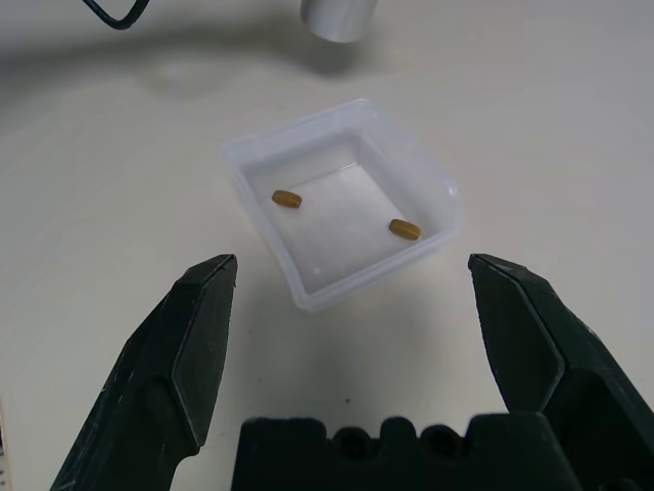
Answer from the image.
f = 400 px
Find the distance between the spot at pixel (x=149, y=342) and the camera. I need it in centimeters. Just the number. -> 8.2
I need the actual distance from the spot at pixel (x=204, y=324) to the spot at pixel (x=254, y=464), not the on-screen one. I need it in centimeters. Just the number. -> 4.3
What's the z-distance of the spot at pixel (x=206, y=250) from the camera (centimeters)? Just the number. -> 23.2
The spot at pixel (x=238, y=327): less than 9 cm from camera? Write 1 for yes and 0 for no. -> 0
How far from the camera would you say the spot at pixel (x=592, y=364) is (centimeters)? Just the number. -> 7.4
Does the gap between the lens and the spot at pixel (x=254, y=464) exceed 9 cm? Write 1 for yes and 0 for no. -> 0
